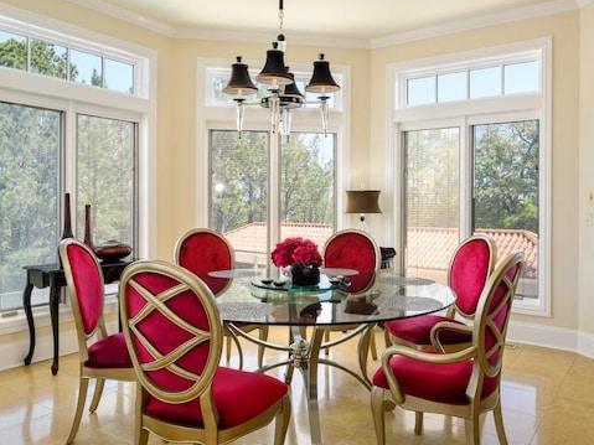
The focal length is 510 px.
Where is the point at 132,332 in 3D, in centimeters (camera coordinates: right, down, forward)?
(-65, 44, 207)

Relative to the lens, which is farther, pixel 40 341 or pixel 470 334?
pixel 40 341

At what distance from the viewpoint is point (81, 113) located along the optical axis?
4.48 m

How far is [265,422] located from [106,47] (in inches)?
148

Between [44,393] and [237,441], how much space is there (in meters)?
1.55

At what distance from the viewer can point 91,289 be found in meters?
2.78

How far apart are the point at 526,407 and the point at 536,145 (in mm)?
2425

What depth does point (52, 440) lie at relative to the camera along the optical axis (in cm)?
281

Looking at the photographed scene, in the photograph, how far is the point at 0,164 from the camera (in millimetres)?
4042

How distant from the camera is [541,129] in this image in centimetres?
445

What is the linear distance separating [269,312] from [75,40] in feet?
10.8

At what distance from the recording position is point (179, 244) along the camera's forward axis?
384 centimetres

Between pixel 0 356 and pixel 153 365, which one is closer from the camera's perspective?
pixel 153 365

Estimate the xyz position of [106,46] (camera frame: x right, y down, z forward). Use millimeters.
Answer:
(-1693, -1565, 4585)

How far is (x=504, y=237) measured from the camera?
477 cm

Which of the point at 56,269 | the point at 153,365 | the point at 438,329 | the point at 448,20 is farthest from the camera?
the point at 448,20

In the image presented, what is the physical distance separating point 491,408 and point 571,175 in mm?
2800

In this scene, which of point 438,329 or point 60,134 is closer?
point 438,329

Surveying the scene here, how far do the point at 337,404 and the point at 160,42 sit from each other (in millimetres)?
3747

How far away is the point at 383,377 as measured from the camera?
2.46 meters

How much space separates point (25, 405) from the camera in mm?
3291

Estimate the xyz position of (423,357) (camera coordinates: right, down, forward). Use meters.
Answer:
(0.56, 0.59, 2.23)

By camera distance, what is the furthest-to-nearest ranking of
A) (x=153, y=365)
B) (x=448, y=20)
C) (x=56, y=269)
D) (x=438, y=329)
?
(x=448, y=20) > (x=56, y=269) > (x=438, y=329) > (x=153, y=365)
